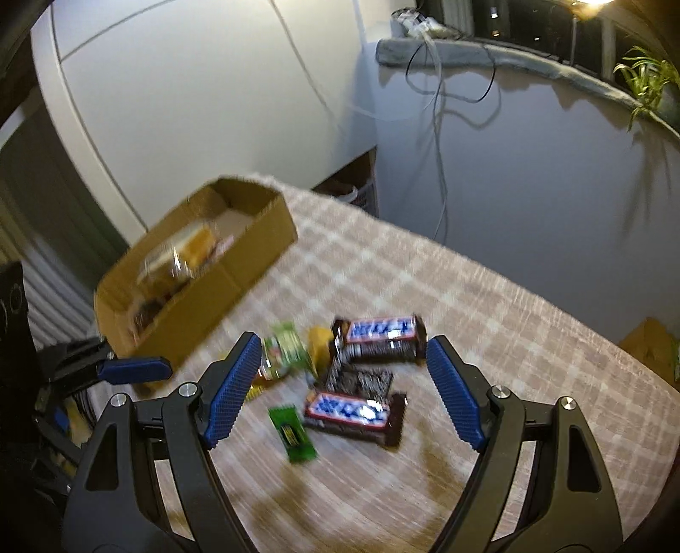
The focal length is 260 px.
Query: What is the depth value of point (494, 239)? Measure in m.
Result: Roughly 0.626 m from the viewpoint.
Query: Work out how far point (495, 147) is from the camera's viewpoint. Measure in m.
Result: Point (495, 147) sits about 0.463 m away.
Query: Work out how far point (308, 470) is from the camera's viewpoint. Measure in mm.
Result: It's about 153 mm away.
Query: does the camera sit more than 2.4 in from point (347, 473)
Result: Yes
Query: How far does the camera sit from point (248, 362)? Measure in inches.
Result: Looks like 3.8 in.
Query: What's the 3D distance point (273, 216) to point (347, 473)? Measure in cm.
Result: It's about 24.7 cm.
